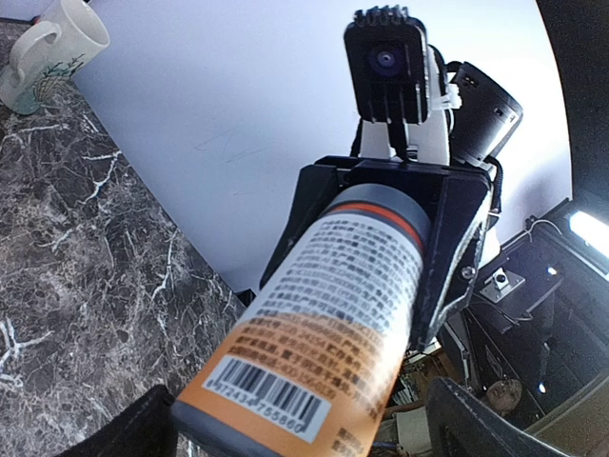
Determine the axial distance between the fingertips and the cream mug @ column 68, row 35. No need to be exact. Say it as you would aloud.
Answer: Twenty-four centimetres
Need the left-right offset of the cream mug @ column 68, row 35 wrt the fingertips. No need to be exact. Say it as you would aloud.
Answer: Left twenty-four centimetres
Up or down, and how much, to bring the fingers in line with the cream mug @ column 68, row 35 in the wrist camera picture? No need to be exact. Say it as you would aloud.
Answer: Up seventeen centimetres
